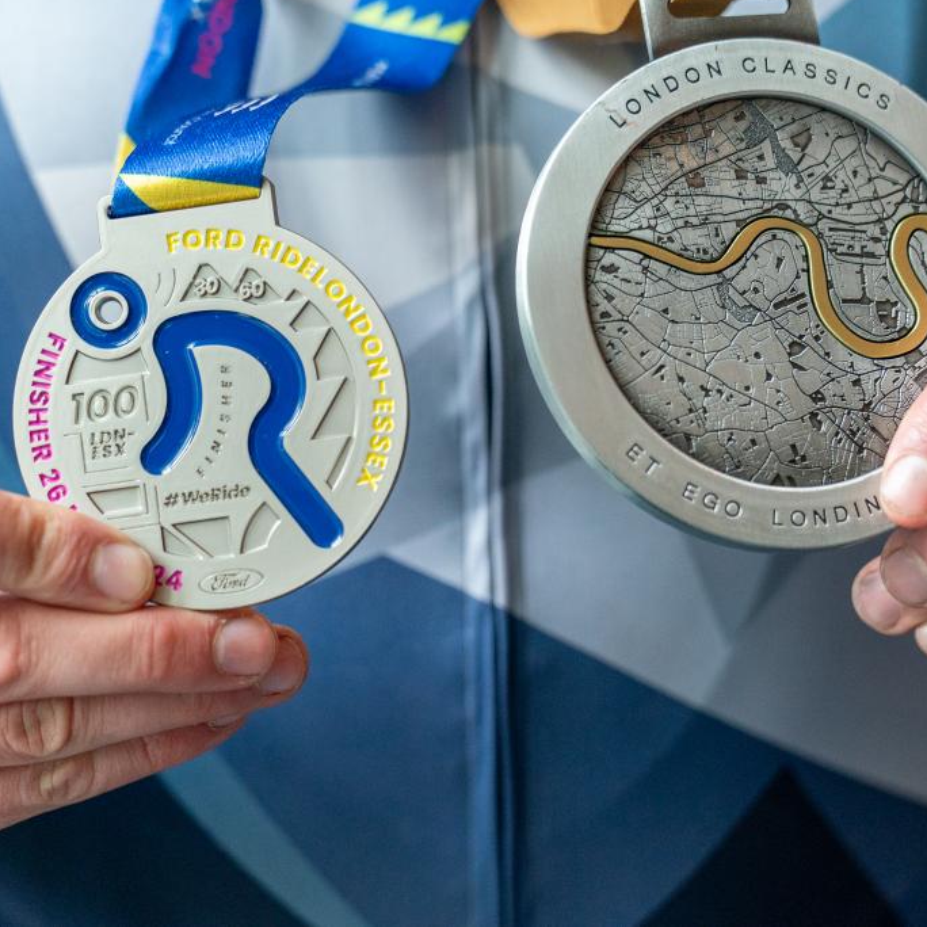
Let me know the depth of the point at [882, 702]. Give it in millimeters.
353 mm.
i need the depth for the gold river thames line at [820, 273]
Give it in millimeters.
307 mm.
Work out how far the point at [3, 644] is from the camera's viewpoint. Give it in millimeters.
284 mm.
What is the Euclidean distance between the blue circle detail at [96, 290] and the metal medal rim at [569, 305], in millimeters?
83 mm.
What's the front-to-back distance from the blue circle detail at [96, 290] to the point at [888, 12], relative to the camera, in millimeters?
49 mm.
